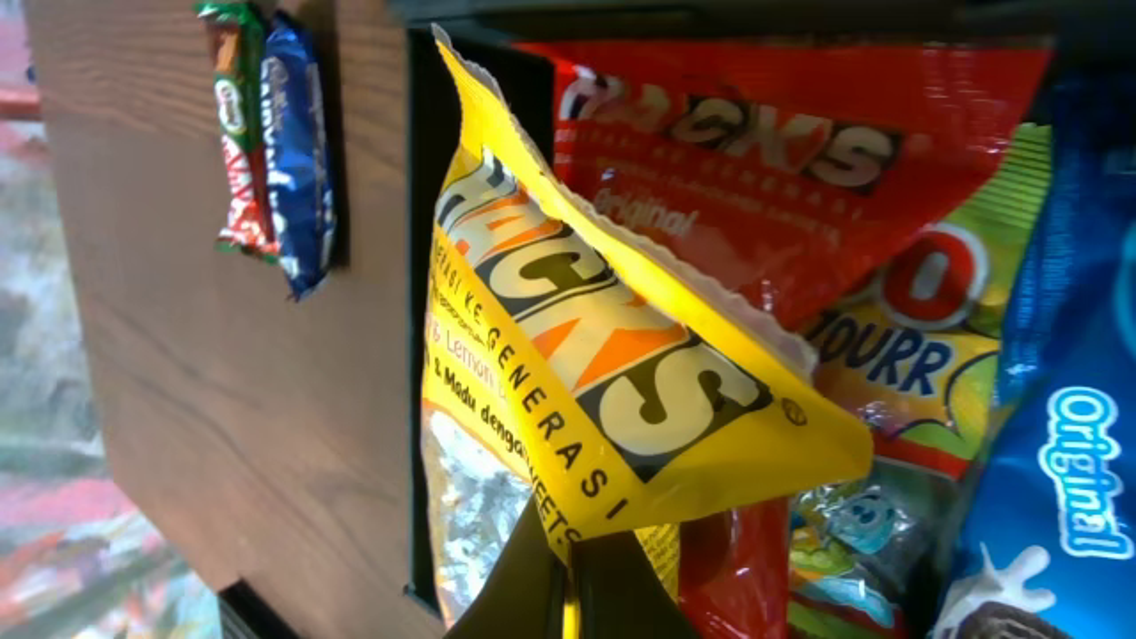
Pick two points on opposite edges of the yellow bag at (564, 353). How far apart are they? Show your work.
Actual size ≈ 4.6 cm
Opposite edges: (486, 444), (656, 246)
Size in the image = √((656 - 486)² + (444 - 246)²) = 261 px
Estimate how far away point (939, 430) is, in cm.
13.8
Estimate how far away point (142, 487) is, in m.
0.652
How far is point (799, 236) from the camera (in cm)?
12.6
